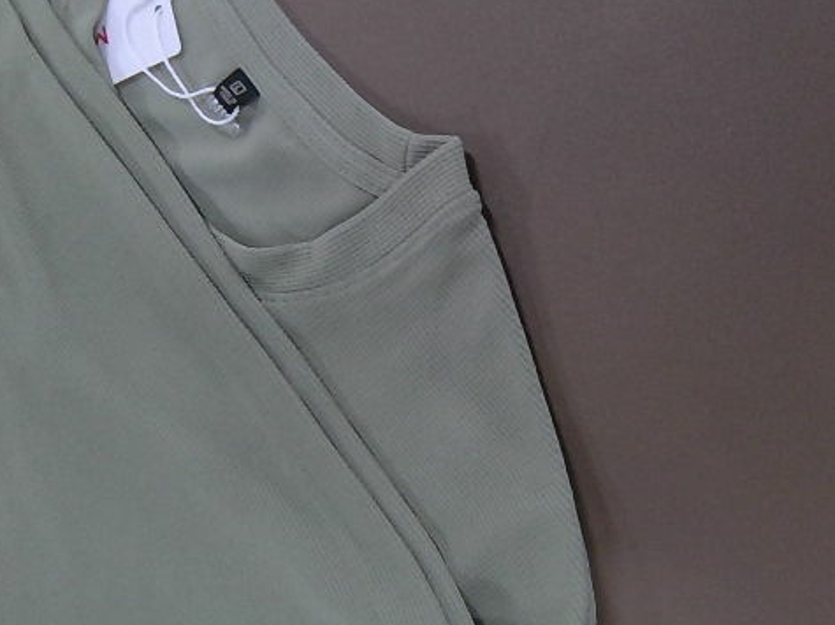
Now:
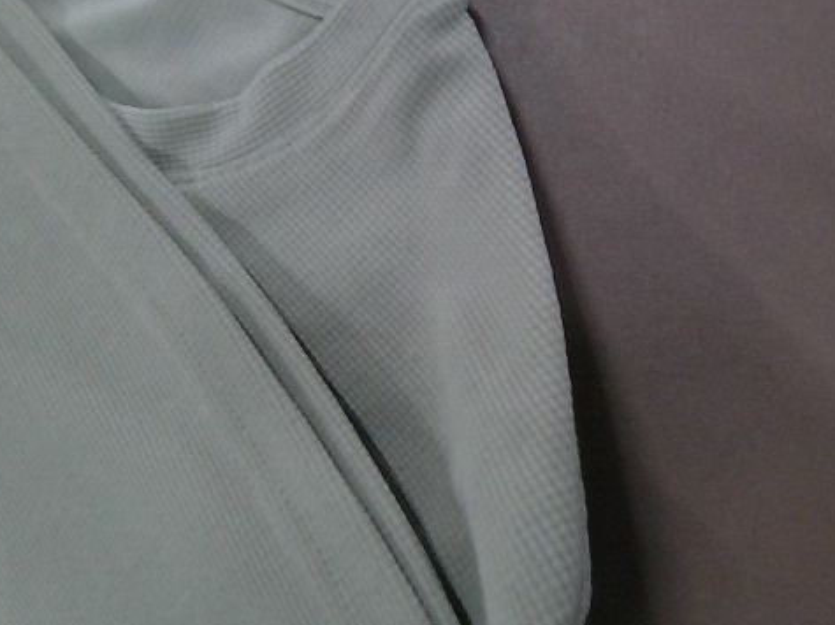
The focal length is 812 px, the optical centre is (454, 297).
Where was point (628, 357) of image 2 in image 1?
[573, 476]
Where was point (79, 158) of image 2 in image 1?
[191, 269]
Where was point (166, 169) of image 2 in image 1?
[255, 288]
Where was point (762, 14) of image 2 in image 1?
[687, 253]
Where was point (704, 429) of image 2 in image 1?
[617, 530]
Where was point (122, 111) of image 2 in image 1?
[224, 241]
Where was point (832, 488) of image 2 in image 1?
[695, 580]
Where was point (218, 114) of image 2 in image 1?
[295, 254]
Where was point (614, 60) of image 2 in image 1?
[582, 267]
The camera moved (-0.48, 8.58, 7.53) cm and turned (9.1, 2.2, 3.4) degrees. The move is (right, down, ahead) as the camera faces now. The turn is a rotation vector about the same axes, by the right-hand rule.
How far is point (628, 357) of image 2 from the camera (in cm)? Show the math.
Match in image 1: (573, 476)
Lens distortion: small
Corrected for the turn = (573, 476) rotated by (-9.1, -2.2, -3.4) degrees = (561, 609)
Shift in y = 609 - 357 = 252 px
Pixels from centre = 609 - 297 = 312 px
Depth = (focal length × move down - pixels from centre × move ahead) / shift = (812 × 8.58 - 312 × 7.53) / 252 = (6966.96 - 2349.36) / 252 = 4617.6 / 252 = 18.3 cm
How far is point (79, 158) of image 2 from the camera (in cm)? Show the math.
Match in image 1: (191, 269)
Lens distortion: small
Corrected for the turn = (191, 269) rotated by (-9.1, -2.2, -3.4) degrees = (156, 416)
Shift in y = 416 - 158 = 258 px
Pixels from centre = 416 - 297 = 119 px
Depth = (focal length × move down - pixels from centre × move ahead) / shift = (812 × 8.58 - 119 × 7.53) / 258 = (6966.96 - 896.07) / 258 = 6070.89 / 258 = 23.5 cm
